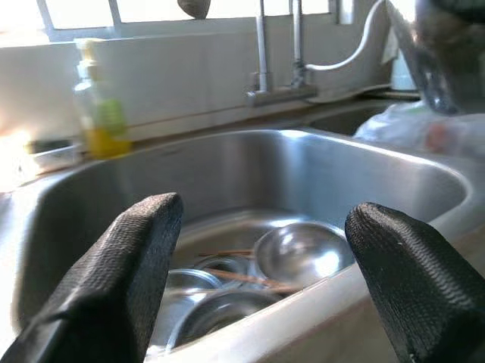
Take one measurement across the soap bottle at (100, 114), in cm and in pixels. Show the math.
Physical size ≈ 18.8 cm
Edge pixels: (81, 39), (112, 157)
Size in the image = sqrt((112 - 81)^2 + (157 - 39)^2) = 122 px
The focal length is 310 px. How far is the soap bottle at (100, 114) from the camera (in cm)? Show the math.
Depth = focal length * physical size / size in the image = 310 * 18.8 / 122 = 47.8 cm
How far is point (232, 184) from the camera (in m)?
0.630
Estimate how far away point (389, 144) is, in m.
0.441
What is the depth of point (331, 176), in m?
0.522
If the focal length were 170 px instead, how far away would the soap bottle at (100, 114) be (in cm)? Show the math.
Depth = focal length * physical size / size in the image = 170 * 18.8 / 122 = 26.2 cm
